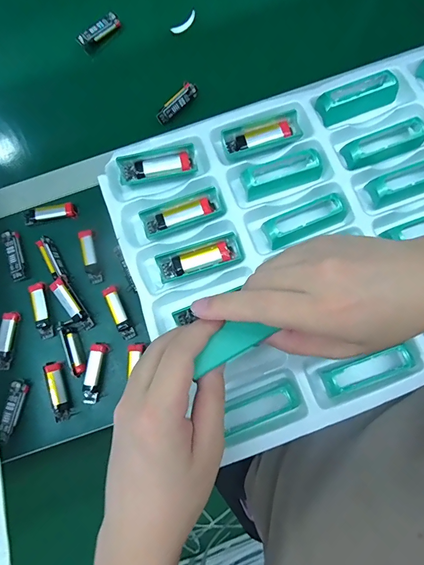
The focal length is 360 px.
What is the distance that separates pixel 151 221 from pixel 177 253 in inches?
1.72

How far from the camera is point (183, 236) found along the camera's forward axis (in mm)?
355

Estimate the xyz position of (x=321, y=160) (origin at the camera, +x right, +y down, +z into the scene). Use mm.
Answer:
(110, -123, 365)

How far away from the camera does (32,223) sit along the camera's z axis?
0.469 metres

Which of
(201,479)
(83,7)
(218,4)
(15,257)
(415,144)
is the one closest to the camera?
(201,479)

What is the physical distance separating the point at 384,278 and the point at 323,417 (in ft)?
0.499

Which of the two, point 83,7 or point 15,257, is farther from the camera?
point 83,7

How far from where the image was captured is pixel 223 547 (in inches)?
39.84

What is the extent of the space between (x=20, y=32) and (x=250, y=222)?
24.40 inches

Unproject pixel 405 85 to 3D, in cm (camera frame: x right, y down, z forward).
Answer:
(20.2, -20.6, 38.0)

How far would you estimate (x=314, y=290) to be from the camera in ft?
0.704

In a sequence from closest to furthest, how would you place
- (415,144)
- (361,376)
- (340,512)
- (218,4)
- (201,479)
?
1. (201,479)
2. (340,512)
3. (361,376)
4. (415,144)
5. (218,4)

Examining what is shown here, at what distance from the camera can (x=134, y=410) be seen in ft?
0.700

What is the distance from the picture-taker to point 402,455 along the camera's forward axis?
282 mm

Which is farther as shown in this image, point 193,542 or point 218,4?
point 193,542

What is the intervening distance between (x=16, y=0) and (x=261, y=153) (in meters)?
0.588

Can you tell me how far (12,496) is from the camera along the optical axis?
1.681 meters

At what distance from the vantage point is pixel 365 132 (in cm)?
37.7

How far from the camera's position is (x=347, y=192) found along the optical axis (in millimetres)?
355

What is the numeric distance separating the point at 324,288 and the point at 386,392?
0.544ft

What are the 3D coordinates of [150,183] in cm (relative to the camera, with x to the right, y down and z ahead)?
(-6.4, -10.2, 37.1)

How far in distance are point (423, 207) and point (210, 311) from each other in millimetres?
265

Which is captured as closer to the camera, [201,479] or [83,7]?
[201,479]
